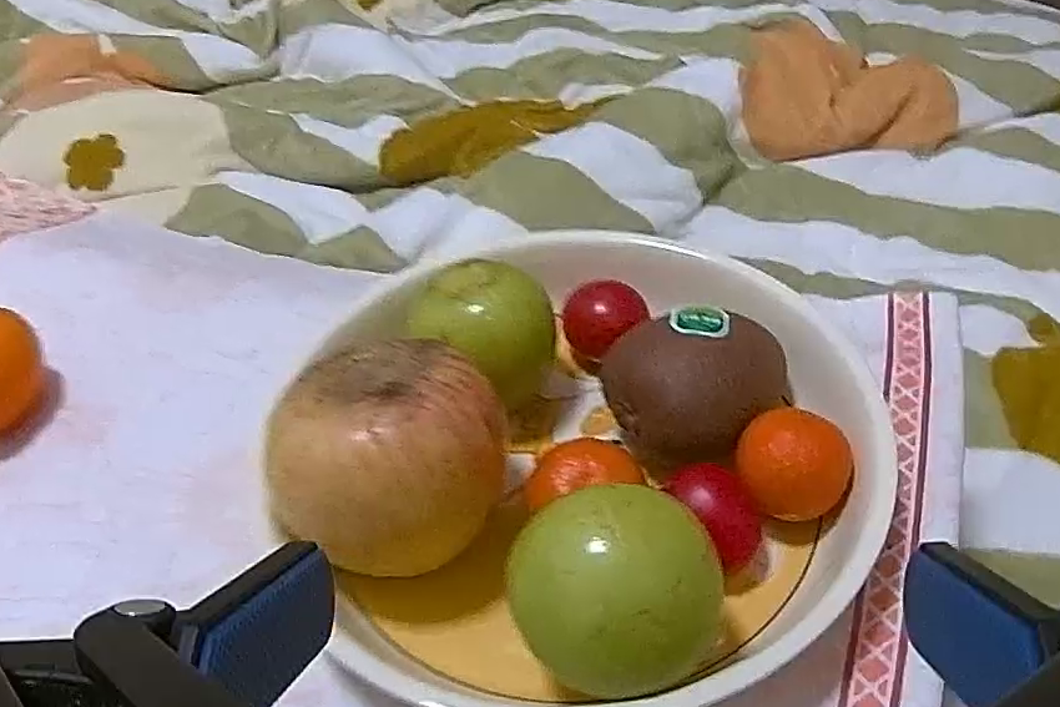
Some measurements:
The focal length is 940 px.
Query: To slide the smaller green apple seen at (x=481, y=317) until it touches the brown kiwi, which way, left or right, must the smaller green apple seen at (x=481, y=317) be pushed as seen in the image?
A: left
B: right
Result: B
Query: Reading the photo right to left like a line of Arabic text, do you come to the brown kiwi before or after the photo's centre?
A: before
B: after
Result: A
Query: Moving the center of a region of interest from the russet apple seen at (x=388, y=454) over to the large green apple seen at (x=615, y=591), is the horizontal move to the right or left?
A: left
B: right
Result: B
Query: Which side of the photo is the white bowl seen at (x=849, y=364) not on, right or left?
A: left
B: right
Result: A
